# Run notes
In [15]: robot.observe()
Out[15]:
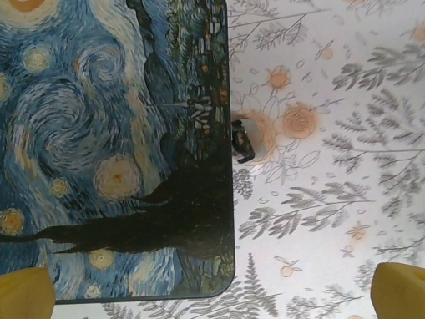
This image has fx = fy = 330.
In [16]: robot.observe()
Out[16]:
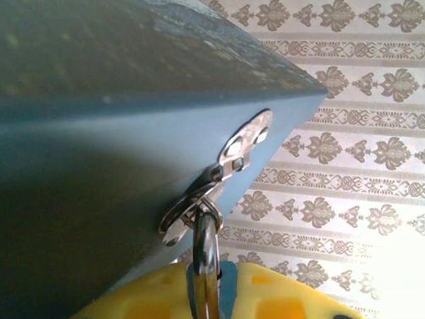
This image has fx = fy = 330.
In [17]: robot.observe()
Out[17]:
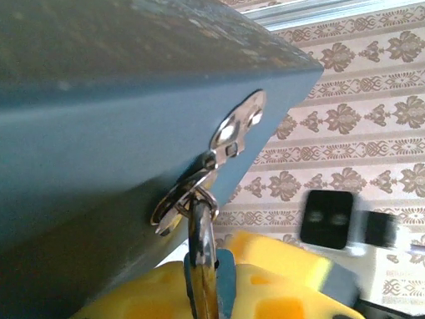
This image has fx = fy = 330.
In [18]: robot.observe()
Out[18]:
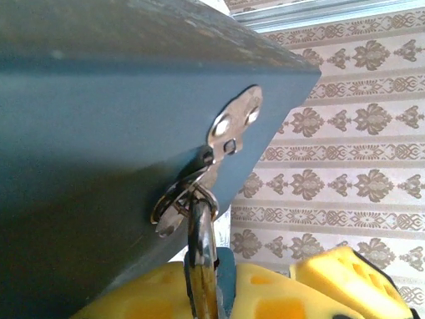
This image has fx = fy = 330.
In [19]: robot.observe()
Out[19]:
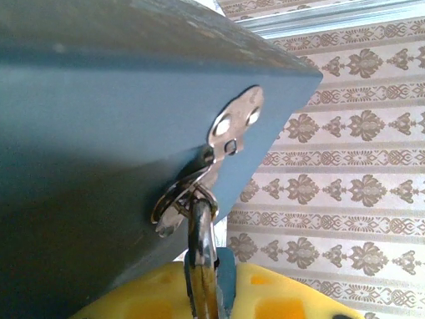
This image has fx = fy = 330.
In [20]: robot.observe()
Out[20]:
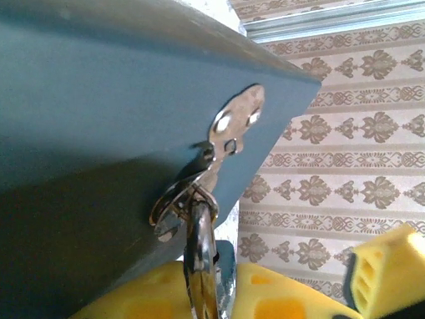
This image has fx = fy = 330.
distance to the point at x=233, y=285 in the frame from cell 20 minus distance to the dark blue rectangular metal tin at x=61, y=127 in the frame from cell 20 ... 0.033 m.
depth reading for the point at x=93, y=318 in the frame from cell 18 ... 0.063 m.
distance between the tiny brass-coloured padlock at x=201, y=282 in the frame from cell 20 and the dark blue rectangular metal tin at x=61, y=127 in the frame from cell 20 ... 0.039 m.
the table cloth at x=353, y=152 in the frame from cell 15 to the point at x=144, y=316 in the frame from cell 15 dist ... 0.201 m.
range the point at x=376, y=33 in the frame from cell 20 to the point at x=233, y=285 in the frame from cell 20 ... 0.810 m.
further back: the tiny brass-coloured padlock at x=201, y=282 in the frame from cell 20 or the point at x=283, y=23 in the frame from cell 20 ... The point at x=283, y=23 in the frame from cell 20.
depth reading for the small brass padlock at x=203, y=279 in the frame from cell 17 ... 0.064 m.
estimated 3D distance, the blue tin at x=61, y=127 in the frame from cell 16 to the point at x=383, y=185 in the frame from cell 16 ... 0.750 m.
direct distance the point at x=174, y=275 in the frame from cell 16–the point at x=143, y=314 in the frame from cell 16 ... 0.014 m.
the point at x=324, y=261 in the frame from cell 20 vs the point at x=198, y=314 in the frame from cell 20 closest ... The point at x=198, y=314 in the frame from cell 20.
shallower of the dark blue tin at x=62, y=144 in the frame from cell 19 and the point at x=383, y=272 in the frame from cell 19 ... The dark blue tin at x=62, y=144 in the frame from cell 19.
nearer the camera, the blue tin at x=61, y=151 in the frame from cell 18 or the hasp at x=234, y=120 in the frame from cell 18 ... The blue tin.
